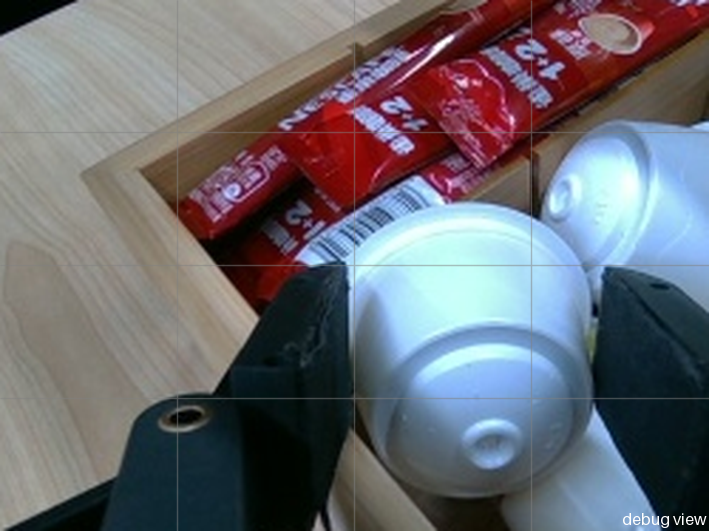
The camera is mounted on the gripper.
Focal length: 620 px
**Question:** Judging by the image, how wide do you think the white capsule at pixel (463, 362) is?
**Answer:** 34 millimetres

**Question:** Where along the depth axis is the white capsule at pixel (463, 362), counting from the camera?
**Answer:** 82 millimetres

